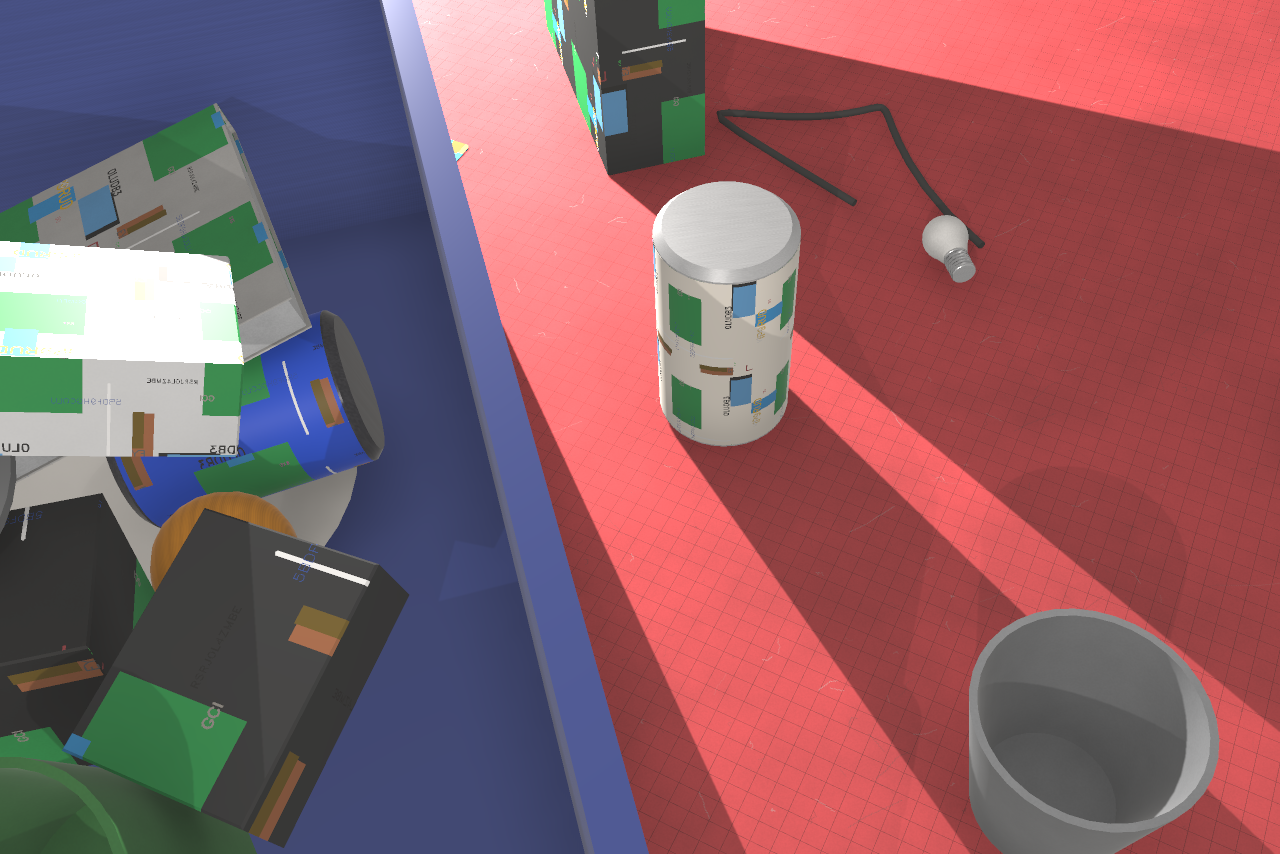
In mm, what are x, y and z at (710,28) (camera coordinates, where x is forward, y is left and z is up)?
(847, -49, 276)

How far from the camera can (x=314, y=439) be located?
1.783 ft

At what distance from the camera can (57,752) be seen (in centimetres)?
43.9

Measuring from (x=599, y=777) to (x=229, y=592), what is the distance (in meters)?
0.17

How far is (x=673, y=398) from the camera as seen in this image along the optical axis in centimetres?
60.3

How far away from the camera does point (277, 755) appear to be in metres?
0.36

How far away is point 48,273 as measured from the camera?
439 millimetres

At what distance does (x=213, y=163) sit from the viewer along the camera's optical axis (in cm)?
59.4

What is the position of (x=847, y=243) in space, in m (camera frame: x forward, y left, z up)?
(0.707, -0.120, 0.106)

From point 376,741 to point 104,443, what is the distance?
0.596 ft

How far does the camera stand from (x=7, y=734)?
42.5 centimetres

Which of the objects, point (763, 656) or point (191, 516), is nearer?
point (191, 516)

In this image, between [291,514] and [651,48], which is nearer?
[291,514]

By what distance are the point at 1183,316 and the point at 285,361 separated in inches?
18.38

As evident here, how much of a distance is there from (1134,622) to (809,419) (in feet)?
0.59

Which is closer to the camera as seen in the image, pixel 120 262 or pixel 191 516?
pixel 120 262

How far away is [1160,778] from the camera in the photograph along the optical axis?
45.8cm
